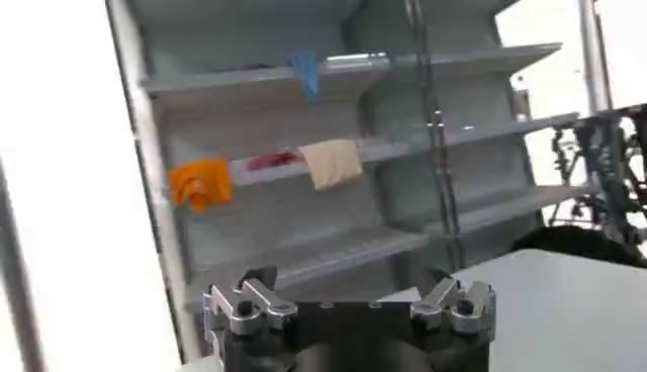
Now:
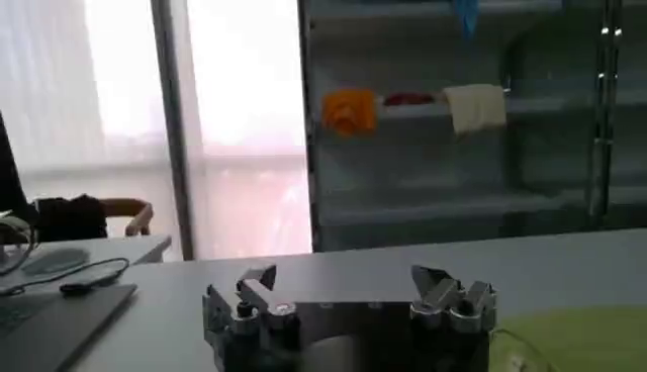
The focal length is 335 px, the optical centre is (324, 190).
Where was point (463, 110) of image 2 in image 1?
[320, 166]
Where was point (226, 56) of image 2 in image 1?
[66, 133]
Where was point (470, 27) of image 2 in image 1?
[312, 88]
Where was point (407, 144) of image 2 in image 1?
[282, 202]
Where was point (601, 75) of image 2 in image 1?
[429, 124]
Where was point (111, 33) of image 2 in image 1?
out of view
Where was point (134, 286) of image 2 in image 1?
out of view
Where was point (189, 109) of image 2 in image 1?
[21, 199]
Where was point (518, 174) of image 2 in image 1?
[391, 214]
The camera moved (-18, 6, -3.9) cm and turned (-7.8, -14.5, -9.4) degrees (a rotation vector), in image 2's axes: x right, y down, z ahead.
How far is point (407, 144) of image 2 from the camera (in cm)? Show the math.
In image 1: (282, 202)
Lens distortion: small
With the camera's turn undone = (282, 202) rotated by (7.8, 14.5, 9.4) degrees = (369, 156)
Parallax in x = 369 - 407 = -38 px
Pixels from centre = 369 - 324 = 45 px
Depth = (focal length × move right - pixels from centre × move ahead) / parallax = (335 × (-18) - 45 × (-3.9)) / (-38) = (-6030 - (-175.5)) / (-38) = -5854.5 / (-38) = 154.1 cm
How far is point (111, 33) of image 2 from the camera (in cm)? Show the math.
In image 1: out of view, so can't triangulate
Estimated depth ≈ 164.5 cm
